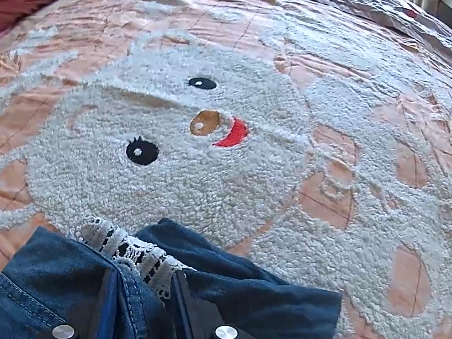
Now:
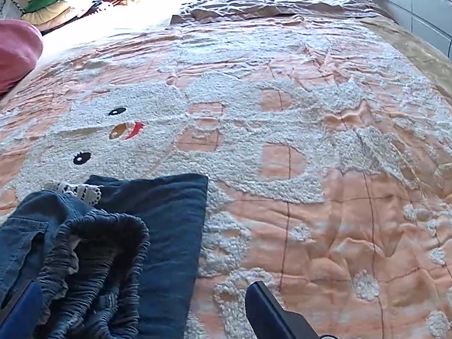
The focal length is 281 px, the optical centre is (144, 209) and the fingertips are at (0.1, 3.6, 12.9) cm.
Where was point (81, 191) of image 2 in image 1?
[149, 264]
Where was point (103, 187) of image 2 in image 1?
[192, 271]
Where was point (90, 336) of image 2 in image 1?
out of view
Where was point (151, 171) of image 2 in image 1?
[257, 234]
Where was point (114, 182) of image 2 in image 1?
[204, 251]
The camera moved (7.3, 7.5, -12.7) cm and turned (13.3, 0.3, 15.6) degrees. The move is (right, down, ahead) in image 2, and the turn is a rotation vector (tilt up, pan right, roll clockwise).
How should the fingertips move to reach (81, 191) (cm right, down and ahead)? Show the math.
Match in image 1: (149, 264)
Lens distortion: small
Corrected for the turn = (149, 264) rotated by (-13.3, -0.3, -15.6) degrees = (173, 332)
Parallax in y = 332 - 191 = 141 px
Pixels from centre = 332 - 209 = 123 px
Depth = (focal length * move down - pixels from centre * move ahead) / parallax = (281 * 7.5 - 123 * (-12.7)) / 141 = (2107.5 - (-1562.1)) / 141 = 3669.6 / 141 = 26.0 cm
Right of the camera = (x - centre x) * depth / focal length = (81 - 144) * 26.0 / 281 = -5.8 cm
Down from the camera = (y - centre y) * depth / focal length = (191 - 209) * 26.0 / 281 = -1.7 cm
Offset = (right, down, depth) - fingertips = (-5.8, -1.7, 26.0) - (0.1, 3.6, 12.9) = (-5.9, -5.3, 13.1) cm
Between the fingers? no
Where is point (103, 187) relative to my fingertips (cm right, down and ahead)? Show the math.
Match in image 1: (192, 271)
Lens distortion: small
Corrected for the turn = (192, 271) rotated by (-13.3, -0.3, -15.6) degrees = (219, 327)
Parallax in y = 327 - 187 = 140 px
Pixels from centre = 327 - 209 = 118 px
Depth = (focal length * move down - pixels from centre * move ahead) / parallax = (281 * 7.5 - 118 * (-12.7)) / 140 = (2107.5 - (-1498.6)) / 140 = 3606.1 / 140 = 25.8 cm
Right of the camera = (x - centre x) * depth / focal length = (103 - 144) * 25.8 / 281 = -3.8 cm
Down from the camera = (y - centre y) * depth / focal length = (187 - 209) * 25.8 / 281 = -2.0 cm
Offset = (right, down, depth) - fingertips = (-3.8, -2.0, 25.8) - (0.1, 3.6, 12.9) = (-3.9, -5.6, 12.9) cm
Between the fingers? no
